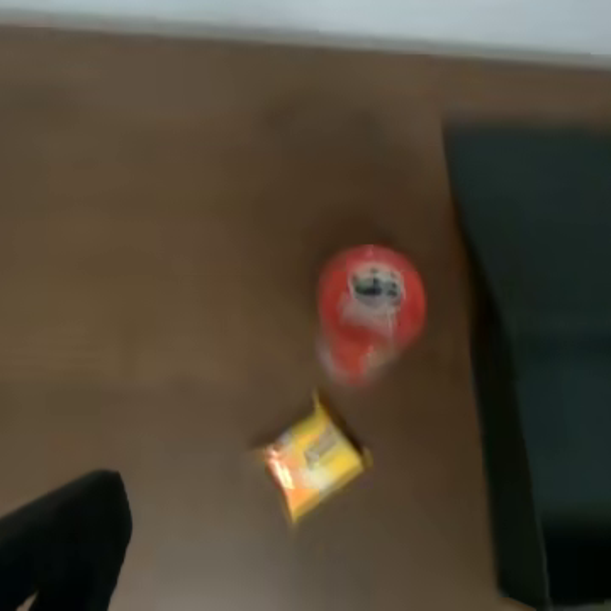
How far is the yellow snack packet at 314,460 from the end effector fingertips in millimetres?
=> The yellow snack packet at 314,460 is located 312 mm from the end effector's fingertips.
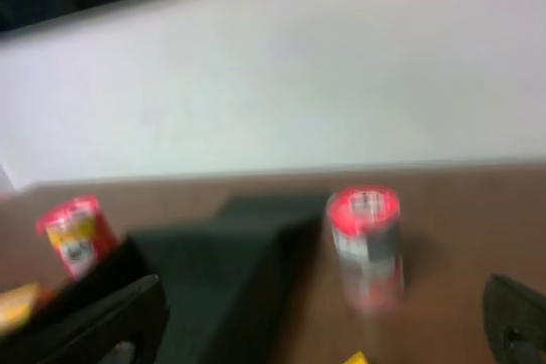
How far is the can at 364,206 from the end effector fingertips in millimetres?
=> The can at 364,206 is located 229 mm from the end effector's fingertips.
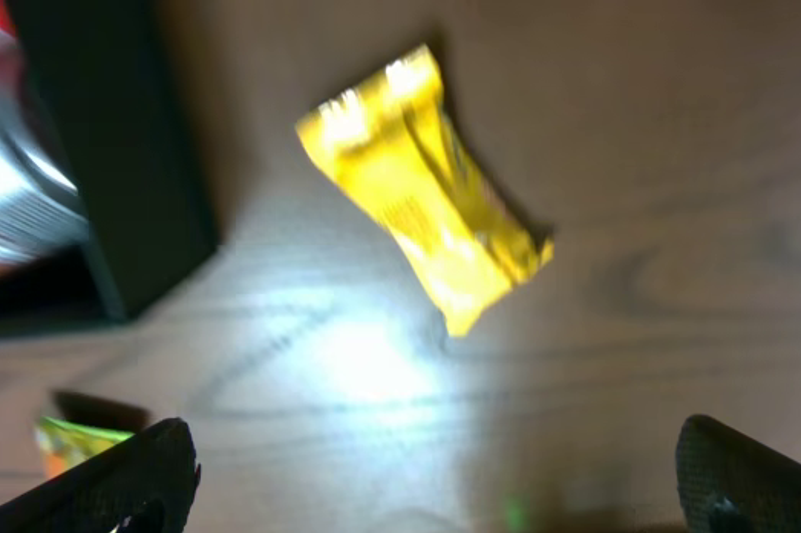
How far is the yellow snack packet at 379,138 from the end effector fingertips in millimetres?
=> The yellow snack packet at 379,138 is located 142 mm from the end effector's fingertips.
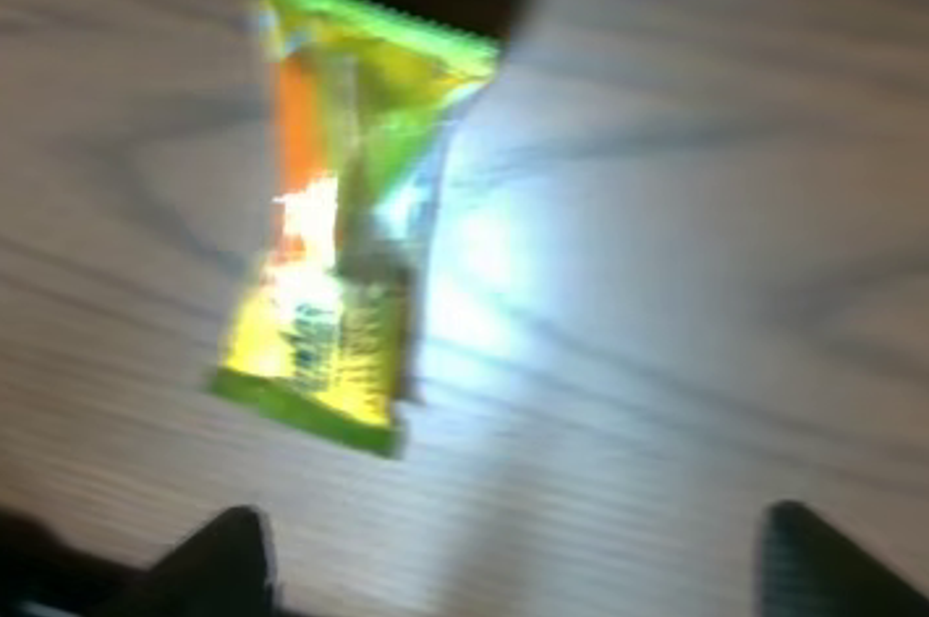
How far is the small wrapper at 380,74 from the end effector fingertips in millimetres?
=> The small wrapper is located 120 mm from the end effector's fingertips.
